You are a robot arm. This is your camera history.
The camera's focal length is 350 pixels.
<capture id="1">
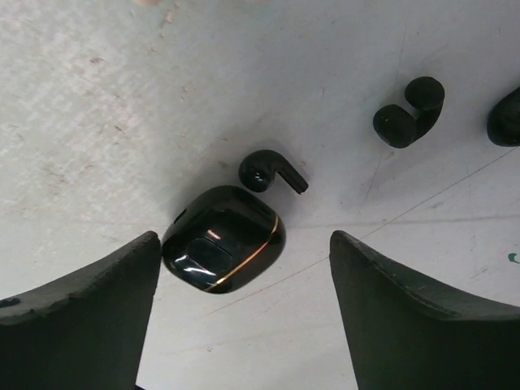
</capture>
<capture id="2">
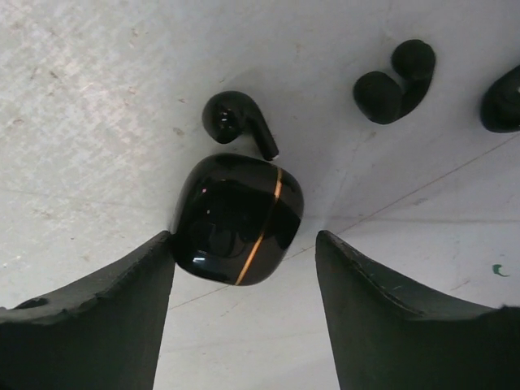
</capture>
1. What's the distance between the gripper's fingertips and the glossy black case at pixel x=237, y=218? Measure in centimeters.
Roughly 3.2 cm.
